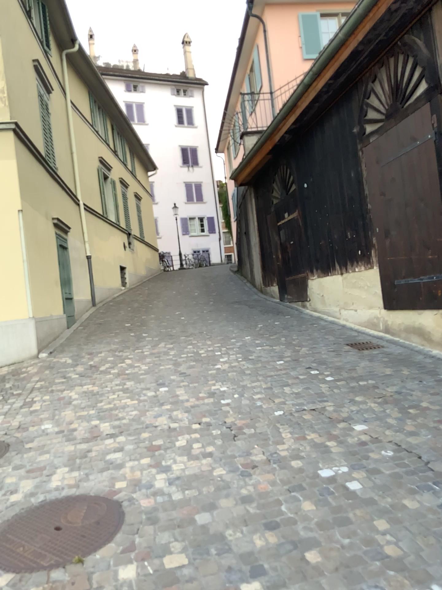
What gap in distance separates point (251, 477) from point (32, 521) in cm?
133

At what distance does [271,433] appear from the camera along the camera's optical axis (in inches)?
151

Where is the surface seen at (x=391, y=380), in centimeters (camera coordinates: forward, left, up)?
(492, -170, -87)

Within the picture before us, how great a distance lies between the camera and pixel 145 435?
4.03 meters

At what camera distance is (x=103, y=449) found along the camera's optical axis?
3.82 meters

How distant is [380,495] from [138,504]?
1.42m

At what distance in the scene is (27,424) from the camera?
4.62 meters

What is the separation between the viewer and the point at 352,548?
236 cm

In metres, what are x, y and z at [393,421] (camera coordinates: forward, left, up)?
(3.83, -1.34, -1.00)

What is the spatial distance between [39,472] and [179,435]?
42.5 inches

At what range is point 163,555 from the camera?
7.92ft

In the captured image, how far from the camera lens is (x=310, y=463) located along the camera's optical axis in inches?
129

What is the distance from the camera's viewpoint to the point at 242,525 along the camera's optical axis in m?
2.62

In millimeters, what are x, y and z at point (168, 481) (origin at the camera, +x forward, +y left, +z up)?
(3184, 351, -1226)

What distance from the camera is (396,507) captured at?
106 inches
